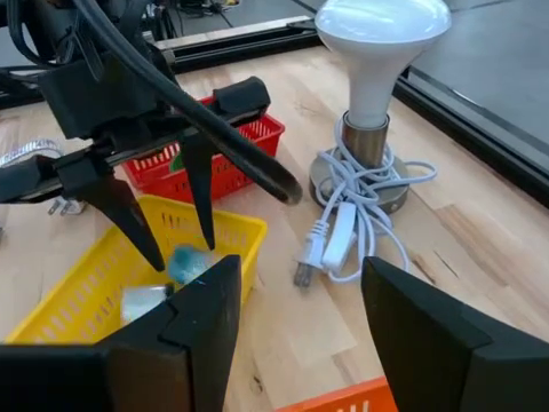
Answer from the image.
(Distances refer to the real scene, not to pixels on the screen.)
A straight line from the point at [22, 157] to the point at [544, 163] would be 55 centimetres long.
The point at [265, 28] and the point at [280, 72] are 17 centimetres apart.
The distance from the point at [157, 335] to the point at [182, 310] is 1 centimetre.
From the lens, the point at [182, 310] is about 7 centimetres away.
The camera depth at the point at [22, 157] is 41 centimetres.
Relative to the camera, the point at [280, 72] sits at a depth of 60 centimetres.
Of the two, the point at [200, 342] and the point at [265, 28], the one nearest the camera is the point at [200, 342].
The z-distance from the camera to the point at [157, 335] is 6 centimetres.
